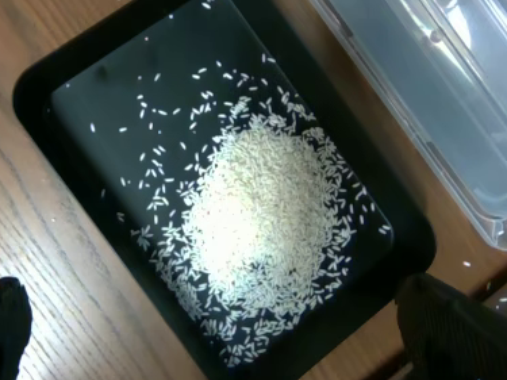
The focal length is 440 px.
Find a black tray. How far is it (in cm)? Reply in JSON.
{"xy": [142, 43], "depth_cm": 33.0}
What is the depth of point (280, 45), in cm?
33.1
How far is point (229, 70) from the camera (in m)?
0.34
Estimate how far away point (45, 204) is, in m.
0.32
